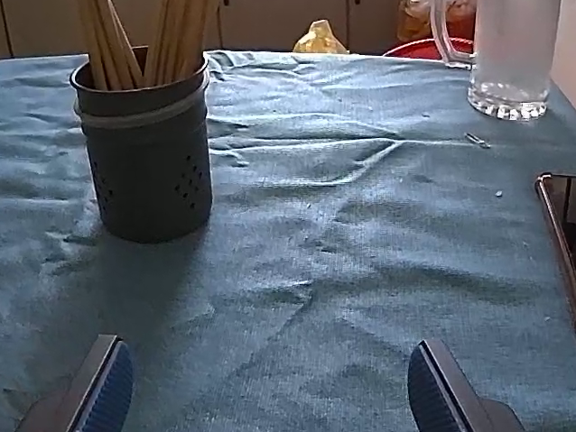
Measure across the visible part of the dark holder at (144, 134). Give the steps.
Real size ~ 7.1 cm
Edge pixels: (88, 155), (208, 150)
Size in pixels = sqrt((208 - 88)**2 + (155 - 150)**2) = 120 px
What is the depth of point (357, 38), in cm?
150.7
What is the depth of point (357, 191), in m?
0.378
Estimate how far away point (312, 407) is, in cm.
23.4
